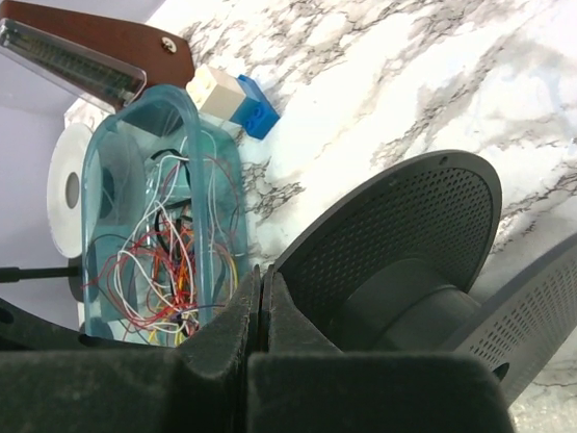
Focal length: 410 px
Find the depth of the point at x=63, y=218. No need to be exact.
Somewhere near 61 cm.

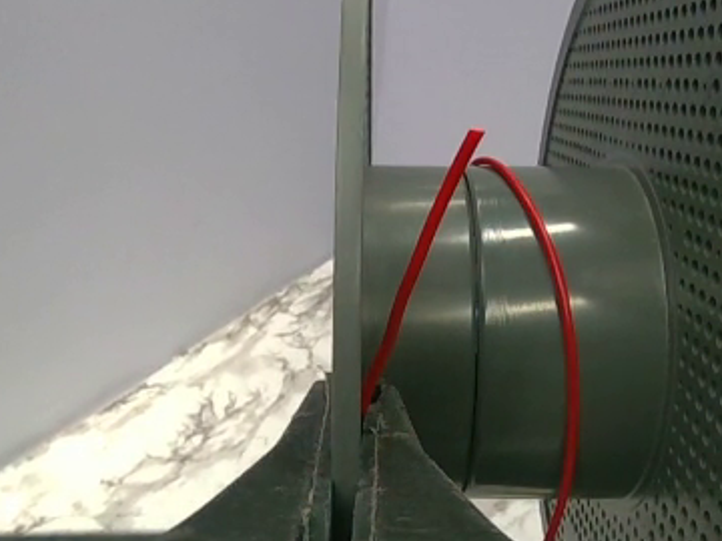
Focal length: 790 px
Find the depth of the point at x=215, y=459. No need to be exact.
Somewhere near 84 cm.

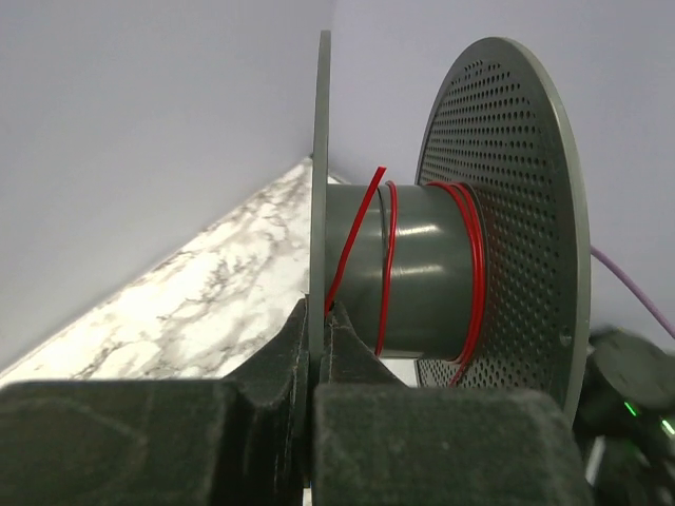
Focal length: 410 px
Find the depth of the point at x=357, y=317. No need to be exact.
Somewhere near 16 cm.

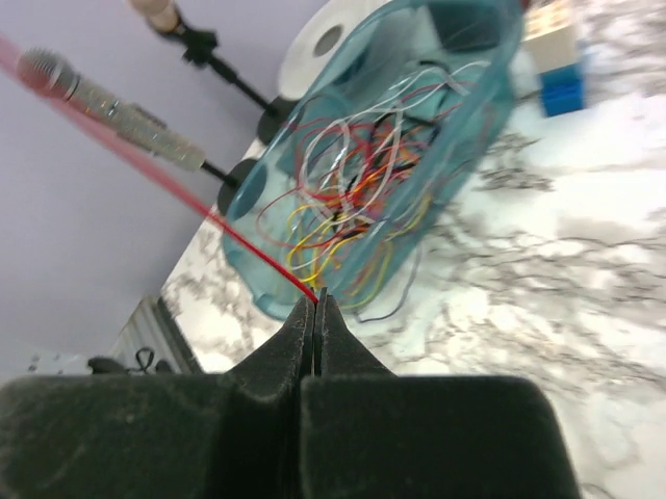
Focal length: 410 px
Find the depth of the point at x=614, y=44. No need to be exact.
Somewhere near 36 cm.

